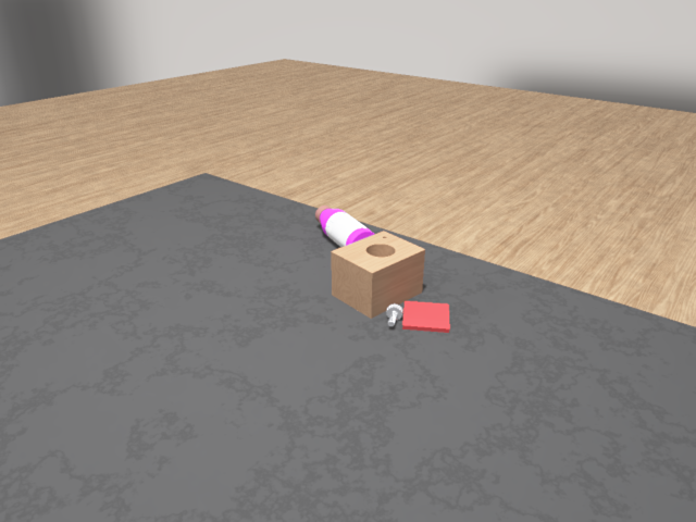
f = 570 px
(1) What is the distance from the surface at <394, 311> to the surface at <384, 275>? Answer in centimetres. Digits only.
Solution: 4.4
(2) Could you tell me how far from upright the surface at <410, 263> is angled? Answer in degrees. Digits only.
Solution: 1
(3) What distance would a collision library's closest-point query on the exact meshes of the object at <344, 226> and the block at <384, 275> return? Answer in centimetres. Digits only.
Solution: 4.4
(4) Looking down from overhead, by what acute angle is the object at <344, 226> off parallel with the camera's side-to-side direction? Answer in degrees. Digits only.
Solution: 62
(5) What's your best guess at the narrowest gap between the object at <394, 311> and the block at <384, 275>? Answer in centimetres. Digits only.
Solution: 0.9
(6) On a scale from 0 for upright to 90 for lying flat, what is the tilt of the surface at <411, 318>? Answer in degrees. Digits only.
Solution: 90
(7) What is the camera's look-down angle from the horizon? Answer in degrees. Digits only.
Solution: 28
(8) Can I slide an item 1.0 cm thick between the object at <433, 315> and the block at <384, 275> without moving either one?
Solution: no
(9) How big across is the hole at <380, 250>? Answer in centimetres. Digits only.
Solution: 3.7
